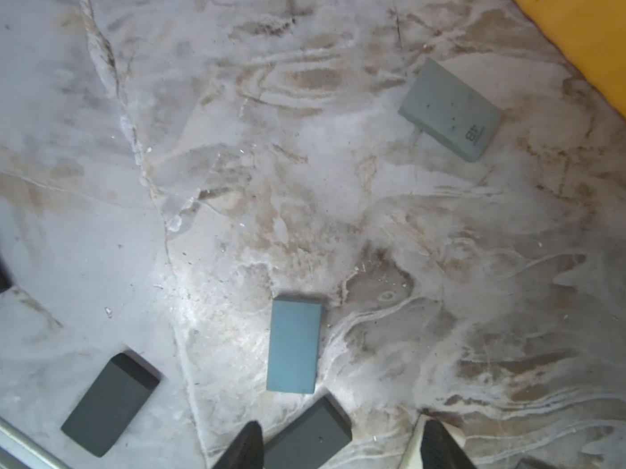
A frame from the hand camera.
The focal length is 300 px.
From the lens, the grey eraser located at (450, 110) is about 5.6 in away.
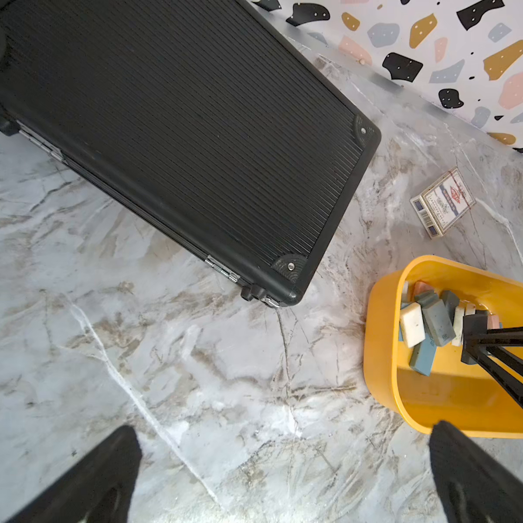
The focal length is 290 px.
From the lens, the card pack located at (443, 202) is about 15.3 in away.
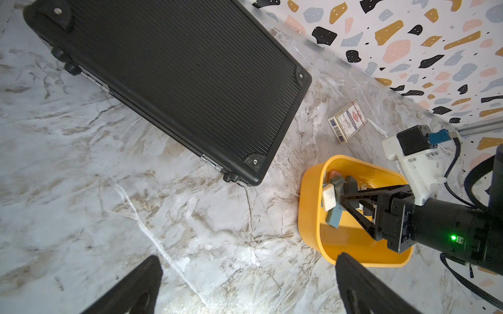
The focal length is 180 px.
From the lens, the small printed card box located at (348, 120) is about 14.8 in away.
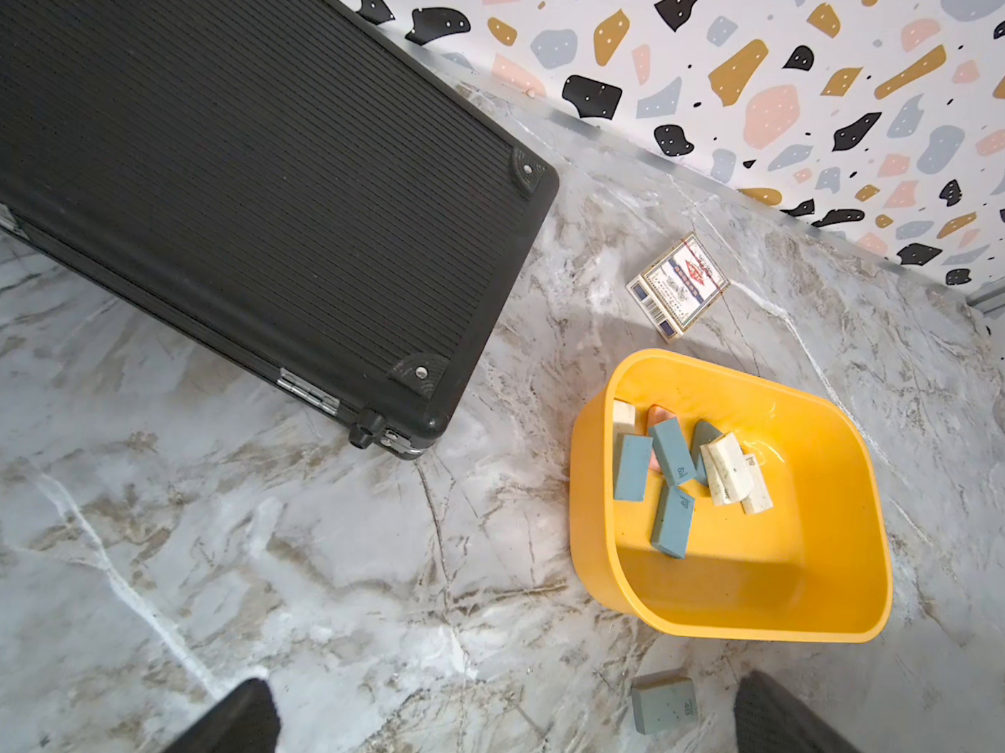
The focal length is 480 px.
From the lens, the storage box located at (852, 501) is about 14.6 in away.
